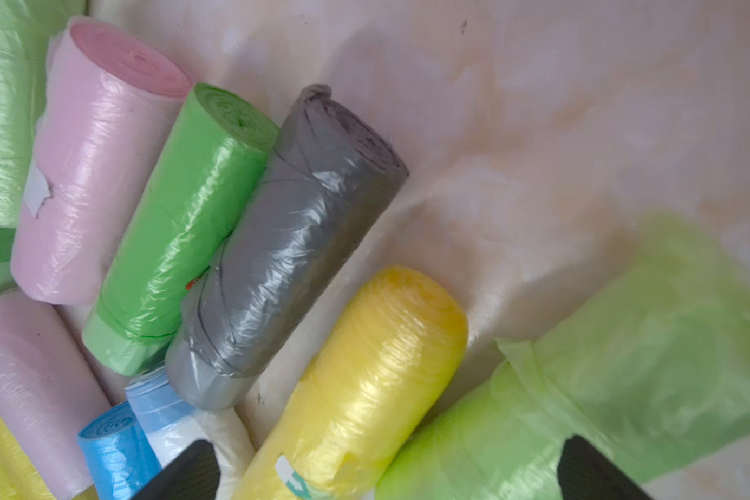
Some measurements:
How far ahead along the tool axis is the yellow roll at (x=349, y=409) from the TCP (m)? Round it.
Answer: About 0.03 m
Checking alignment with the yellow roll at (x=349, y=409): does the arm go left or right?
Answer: Left
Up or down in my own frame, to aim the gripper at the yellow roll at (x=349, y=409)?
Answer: Down
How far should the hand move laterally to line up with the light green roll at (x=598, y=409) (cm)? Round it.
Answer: Right: 6 cm
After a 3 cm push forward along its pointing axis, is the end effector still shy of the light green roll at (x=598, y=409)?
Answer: Nope
